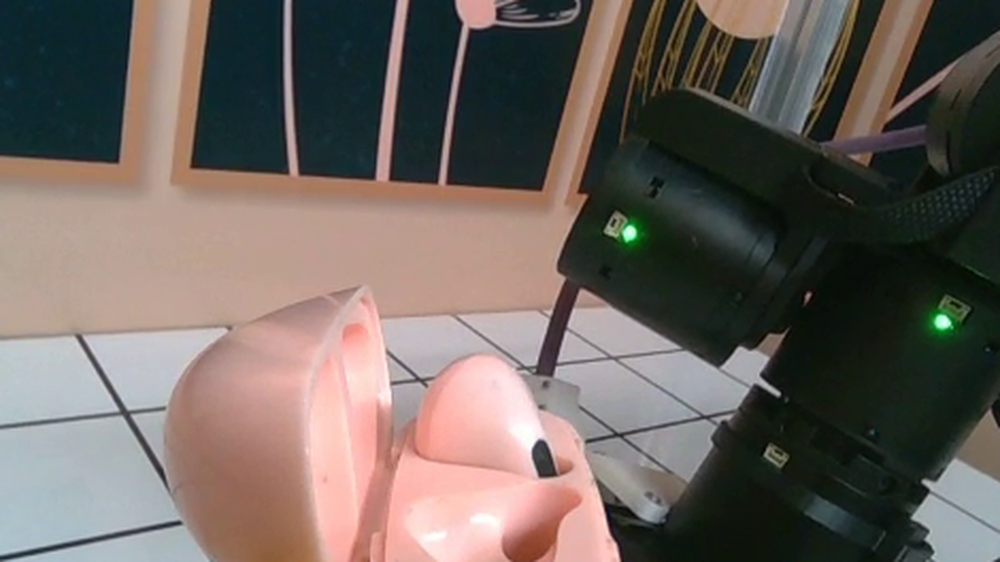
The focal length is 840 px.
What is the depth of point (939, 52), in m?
0.744
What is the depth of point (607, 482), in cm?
28.1
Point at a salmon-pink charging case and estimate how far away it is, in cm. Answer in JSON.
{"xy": [486, 556], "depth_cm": 7.3}
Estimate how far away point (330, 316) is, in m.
0.079
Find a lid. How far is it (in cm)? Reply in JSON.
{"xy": [279, 435], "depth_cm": 6.1}
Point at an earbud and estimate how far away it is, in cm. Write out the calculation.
Position in the image: (477, 414)
Edge pixels: (423, 402), (539, 421)
Apparent size = √((539 − 423)² + (421 − 402)²) = 118 px
Actual size ≈ 1.2 cm
Distance from the camera = focal length × actual size ÷ apparent size = 840 × 1.2 ÷ 118 = 8.5 cm
